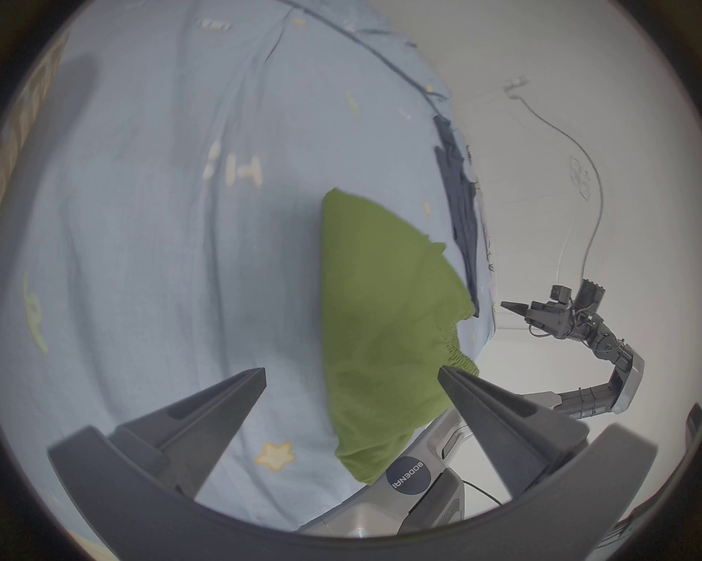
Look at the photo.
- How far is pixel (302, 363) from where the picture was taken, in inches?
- ~5.9 inches
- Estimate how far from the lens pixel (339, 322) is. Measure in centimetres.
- ~13.8 centimetres
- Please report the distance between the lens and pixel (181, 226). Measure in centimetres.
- ~9.5 centimetres
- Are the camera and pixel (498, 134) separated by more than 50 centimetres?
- Yes
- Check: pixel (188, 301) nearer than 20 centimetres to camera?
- Yes
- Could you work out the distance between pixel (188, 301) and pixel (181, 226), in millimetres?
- ~49 millimetres
